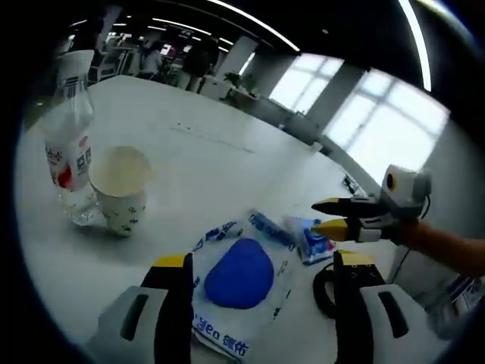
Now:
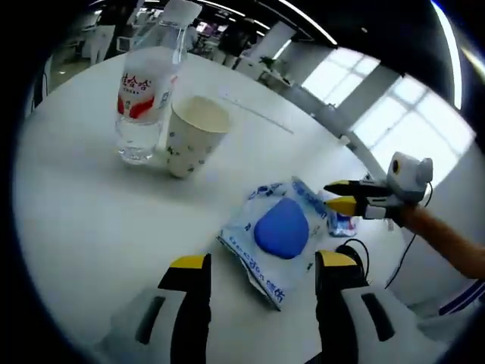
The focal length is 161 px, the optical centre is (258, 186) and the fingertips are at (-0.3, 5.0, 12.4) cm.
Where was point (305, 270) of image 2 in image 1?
[272, 317]
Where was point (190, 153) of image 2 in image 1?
[117, 217]
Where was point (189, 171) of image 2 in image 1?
[128, 230]
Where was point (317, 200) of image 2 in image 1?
[282, 231]
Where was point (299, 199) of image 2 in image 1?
[259, 235]
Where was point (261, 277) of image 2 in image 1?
[216, 334]
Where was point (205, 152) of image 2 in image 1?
[131, 212]
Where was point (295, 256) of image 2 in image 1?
[258, 303]
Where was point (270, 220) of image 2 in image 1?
[224, 269]
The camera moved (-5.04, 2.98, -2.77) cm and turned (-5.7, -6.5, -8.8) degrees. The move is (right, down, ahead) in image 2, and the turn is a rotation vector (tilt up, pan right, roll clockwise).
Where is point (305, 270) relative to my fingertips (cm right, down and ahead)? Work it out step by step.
Same point in image 1: (272, 317)
Lens distortion: too large to triangulate
Estimated depth ≈ 18.4 cm
Right of the camera ≈ 6.2 cm
Down from the camera ≈ 11.1 cm
Offset = (right, down, depth) - fingertips = (6.2, 11.1, 18.4) - (-0.3, 5.0, 12.4) = (6.5, 6.1, 6.0) cm
Is that point where the fingertips would close? no
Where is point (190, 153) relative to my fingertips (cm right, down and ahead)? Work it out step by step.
Same point in image 1: (117, 217)
Lens distortion: too large to triangulate
Estimated depth ≈ 14.4 cm
Right of the camera ≈ -6.6 cm
Down from the camera ≈ -3.1 cm
Offset = (right, down, depth) - fingertips = (-6.6, -3.1, 14.4) - (-0.3, 5.0, 12.4) = (-6.3, -8.1, 2.0) cm
Is that point where the fingertips would close? no
